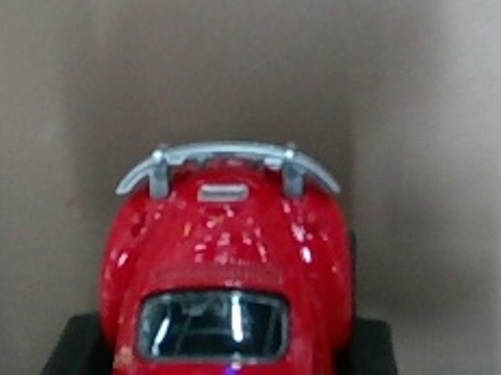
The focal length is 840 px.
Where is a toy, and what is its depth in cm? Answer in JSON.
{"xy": [224, 373], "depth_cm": 13.0}
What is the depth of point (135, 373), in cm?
13.3
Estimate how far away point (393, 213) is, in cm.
17.9
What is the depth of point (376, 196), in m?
0.178
